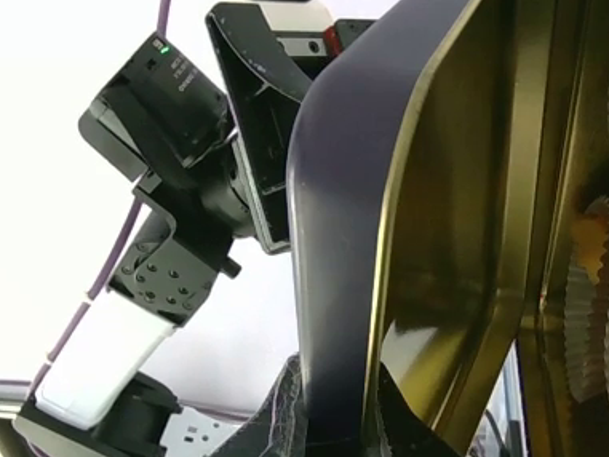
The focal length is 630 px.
**how far away is point <573, 189> from the camera in this shot
Answer in a sentence.**
The distance between the lens and point <573, 189> is 0.248 metres.

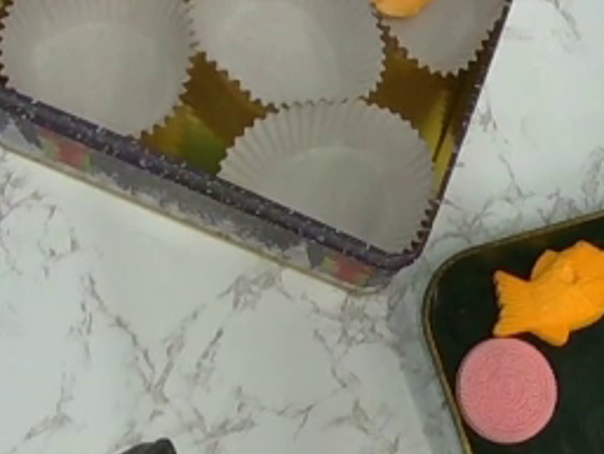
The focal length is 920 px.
**how far away is point <66, 243> from the camera in this shot
Answer in a sentence.**
The distance between the lens and point <66, 243> is 0.372 metres.

